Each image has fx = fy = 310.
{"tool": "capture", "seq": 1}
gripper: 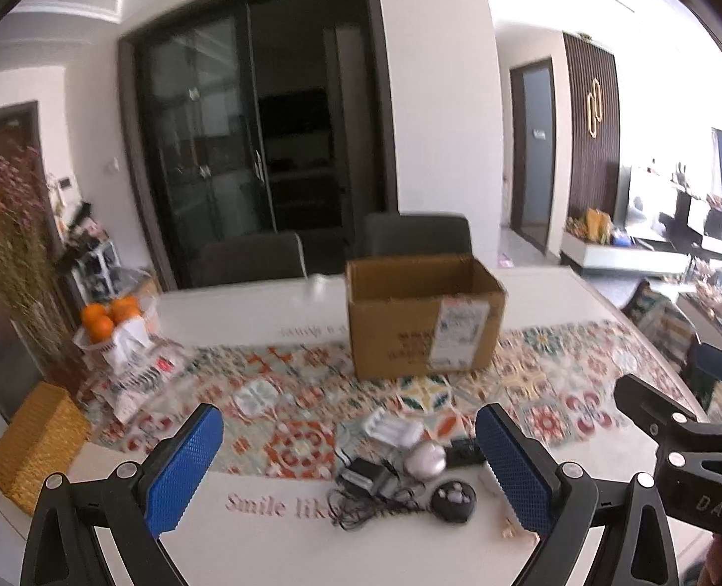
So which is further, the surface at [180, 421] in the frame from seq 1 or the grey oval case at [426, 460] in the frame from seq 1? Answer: The surface at [180, 421] in the frame from seq 1
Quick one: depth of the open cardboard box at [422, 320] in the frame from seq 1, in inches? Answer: 17.1 inches
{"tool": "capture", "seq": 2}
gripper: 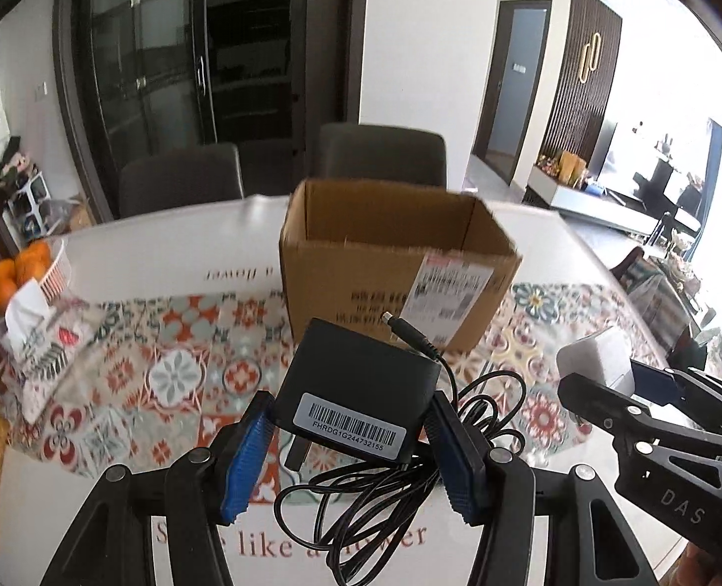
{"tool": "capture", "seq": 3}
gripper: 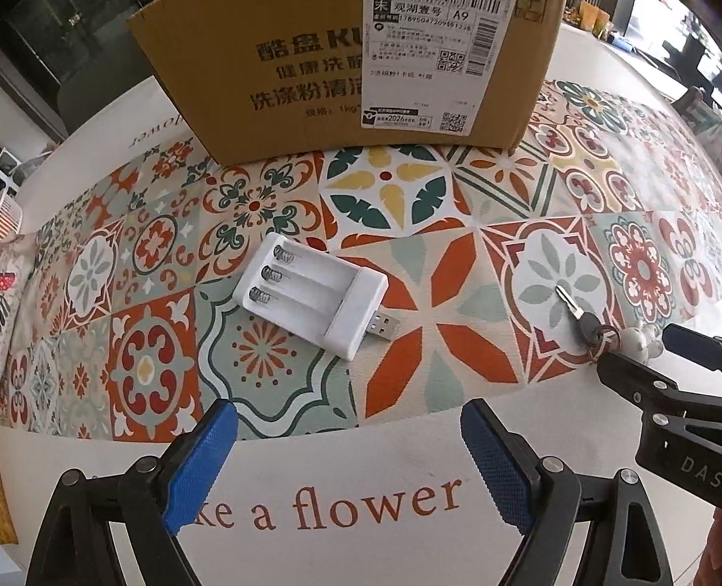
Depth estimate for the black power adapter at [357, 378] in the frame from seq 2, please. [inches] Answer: 4.0 inches
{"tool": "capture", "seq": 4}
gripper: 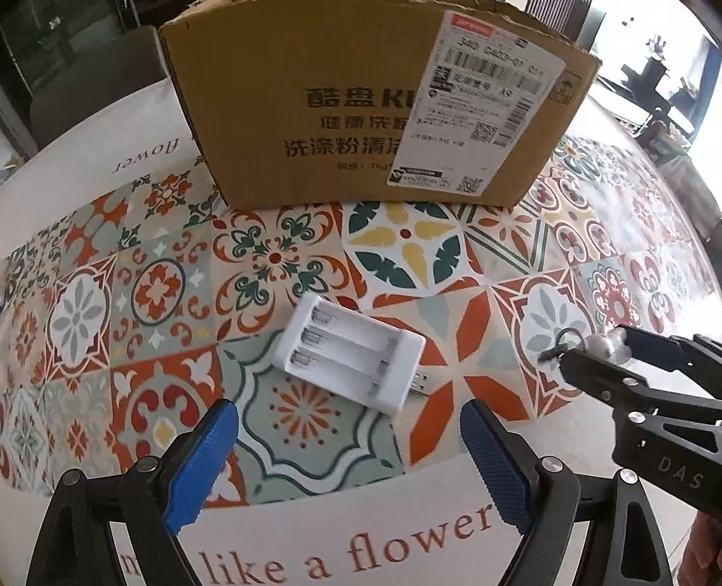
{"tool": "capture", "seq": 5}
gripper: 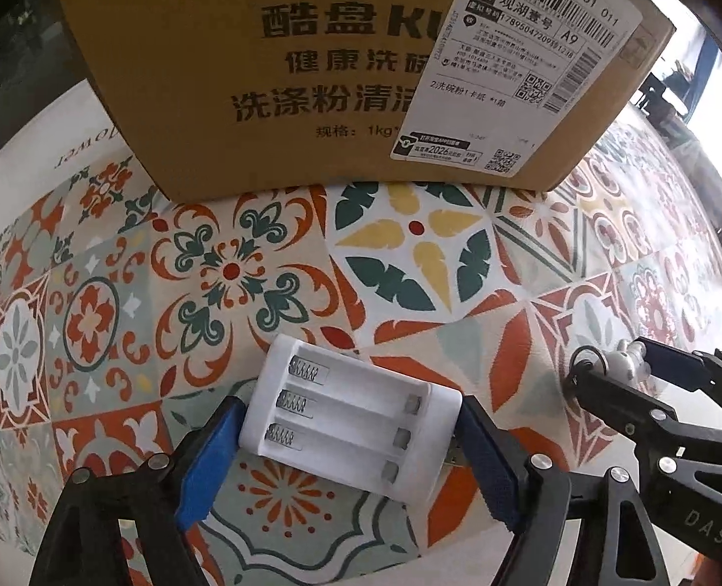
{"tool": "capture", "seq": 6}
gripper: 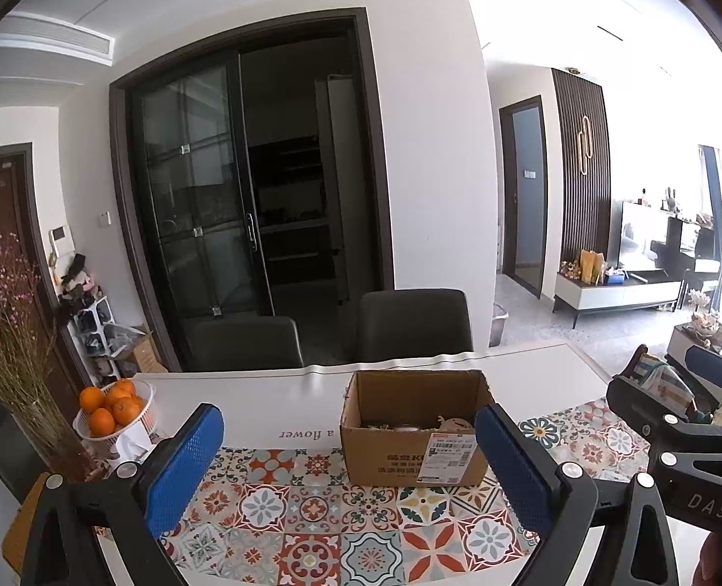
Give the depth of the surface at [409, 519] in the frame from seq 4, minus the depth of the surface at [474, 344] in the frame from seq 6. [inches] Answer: -66.3 inches
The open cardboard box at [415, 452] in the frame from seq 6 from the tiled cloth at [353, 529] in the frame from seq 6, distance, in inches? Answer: 6.6 inches
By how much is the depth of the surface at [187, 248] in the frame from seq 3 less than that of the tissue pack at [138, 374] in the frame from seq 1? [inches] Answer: 9.8 inches
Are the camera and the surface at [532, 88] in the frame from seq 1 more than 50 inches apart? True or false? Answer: True
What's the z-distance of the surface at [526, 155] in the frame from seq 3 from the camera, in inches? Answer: 7.8 inches
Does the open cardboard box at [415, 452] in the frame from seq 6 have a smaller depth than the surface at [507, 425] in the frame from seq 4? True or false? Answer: False
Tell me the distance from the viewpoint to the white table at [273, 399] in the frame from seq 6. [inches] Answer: 27.9 inches
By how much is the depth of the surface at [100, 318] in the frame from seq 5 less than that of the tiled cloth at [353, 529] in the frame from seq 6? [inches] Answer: 10.2 inches
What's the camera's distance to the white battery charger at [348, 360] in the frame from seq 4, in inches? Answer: 6.6 inches
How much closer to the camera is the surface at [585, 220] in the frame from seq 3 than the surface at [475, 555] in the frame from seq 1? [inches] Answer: 2.0 inches
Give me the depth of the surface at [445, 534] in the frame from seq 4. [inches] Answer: 5.3 inches
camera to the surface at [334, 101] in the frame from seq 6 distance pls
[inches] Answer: 59.2 inches
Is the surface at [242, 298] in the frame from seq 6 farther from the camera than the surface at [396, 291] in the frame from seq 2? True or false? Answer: True
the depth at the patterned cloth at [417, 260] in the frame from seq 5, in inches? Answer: 5.7 inches
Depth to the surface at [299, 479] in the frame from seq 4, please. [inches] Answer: 5.7 inches
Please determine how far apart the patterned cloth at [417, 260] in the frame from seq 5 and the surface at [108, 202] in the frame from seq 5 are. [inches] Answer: 7.9 inches
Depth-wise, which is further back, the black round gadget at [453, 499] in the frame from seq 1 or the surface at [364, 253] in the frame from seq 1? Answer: The surface at [364, 253] in the frame from seq 1
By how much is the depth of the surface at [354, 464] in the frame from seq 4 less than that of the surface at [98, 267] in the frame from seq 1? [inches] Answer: 51.5 inches
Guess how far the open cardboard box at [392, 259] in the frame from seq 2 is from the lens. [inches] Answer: 10.9 inches
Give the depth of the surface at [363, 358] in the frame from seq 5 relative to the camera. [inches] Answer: 5.0 inches
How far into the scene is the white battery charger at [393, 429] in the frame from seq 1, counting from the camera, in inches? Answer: 15.7 inches
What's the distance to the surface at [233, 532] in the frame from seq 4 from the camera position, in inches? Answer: 5.0 inches
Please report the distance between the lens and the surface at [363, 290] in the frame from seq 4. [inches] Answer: 7.7 inches
